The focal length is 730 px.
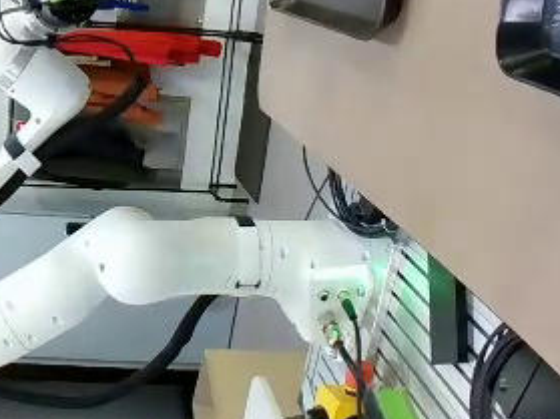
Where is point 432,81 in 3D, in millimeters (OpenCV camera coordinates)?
(133, -109, 614)

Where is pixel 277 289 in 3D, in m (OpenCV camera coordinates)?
(-0.001, 0.112, 1.021)

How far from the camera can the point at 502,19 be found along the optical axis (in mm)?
467

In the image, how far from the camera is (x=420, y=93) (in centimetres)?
63.7

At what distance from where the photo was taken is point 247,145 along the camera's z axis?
14.866 feet

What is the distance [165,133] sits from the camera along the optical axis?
4471mm

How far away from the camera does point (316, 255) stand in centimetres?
100.7

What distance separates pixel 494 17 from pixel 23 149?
2.529ft

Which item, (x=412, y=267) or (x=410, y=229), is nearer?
(x=410, y=229)

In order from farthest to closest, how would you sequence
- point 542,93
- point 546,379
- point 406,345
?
point 406,345 > point 546,379 > point 542,93

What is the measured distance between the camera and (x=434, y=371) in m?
0.852

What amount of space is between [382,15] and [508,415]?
1.330ft

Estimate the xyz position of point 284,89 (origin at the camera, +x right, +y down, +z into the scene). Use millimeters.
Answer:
(8, -169, 1018)

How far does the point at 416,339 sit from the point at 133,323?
406.6 cm

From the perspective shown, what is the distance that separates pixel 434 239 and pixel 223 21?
388.7 cm

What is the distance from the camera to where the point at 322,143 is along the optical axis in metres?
0.867

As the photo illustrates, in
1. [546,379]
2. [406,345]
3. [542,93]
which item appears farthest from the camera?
[406,345]

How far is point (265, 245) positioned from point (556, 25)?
60.9 cm

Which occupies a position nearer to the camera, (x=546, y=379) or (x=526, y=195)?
(x=526, y=195)

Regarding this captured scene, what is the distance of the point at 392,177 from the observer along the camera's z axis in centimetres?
68.7

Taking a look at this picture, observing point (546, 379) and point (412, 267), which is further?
point (412, 267)

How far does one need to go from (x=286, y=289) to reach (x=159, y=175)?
362.3 centimetres

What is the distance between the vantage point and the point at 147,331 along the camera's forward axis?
4.799 metres
